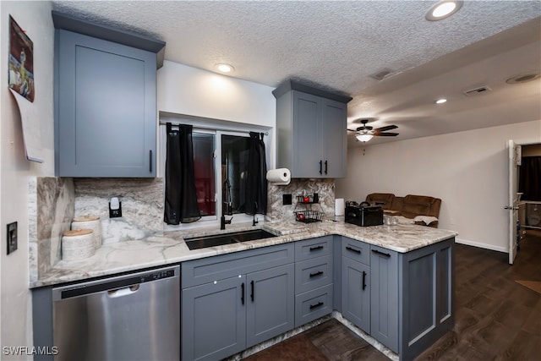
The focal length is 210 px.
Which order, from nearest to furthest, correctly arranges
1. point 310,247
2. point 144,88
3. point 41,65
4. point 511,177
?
point 41,65
point 144,88
point 310,247
point 511,177

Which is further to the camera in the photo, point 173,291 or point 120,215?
point 120,215

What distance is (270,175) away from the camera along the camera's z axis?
2.38m

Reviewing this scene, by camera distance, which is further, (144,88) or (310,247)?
(310,247)

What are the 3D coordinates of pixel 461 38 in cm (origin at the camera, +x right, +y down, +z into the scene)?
(137, -102, 154)

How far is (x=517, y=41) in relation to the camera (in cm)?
171

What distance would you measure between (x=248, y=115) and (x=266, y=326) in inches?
78.3

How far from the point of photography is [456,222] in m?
4.63

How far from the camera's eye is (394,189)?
19.2 feet

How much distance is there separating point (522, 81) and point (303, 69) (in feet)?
8.37

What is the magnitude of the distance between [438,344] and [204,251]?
2.13m

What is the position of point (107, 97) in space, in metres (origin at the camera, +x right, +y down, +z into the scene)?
(-1.09, -0.56, 1.44)

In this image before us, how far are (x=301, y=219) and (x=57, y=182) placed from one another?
212cm

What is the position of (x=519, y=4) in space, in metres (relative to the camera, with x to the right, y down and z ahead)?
(1.43, -1.01, 1.23)

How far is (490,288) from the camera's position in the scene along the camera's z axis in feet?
8.89

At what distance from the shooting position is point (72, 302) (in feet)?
3.72

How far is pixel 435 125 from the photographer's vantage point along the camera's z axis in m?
4.27

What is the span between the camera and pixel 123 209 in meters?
1.78

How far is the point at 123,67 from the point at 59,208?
102cm

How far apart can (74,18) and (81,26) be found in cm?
5

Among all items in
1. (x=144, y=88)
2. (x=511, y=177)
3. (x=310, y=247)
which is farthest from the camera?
(x=511, y=177)

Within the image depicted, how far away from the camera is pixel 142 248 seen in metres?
1.57

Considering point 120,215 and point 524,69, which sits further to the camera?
point 524,69
